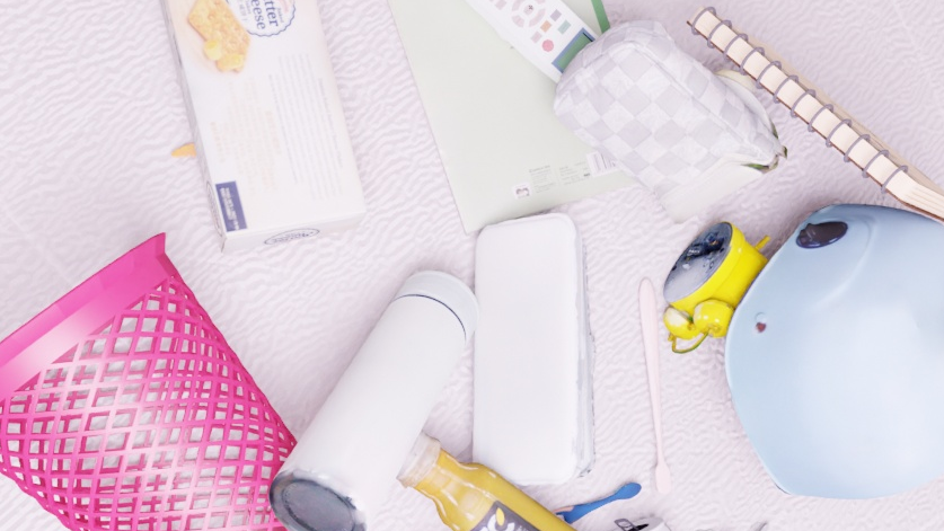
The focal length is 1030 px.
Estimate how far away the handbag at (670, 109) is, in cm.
82.0
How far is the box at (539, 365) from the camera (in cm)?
83.0
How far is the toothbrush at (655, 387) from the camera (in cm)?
86.2
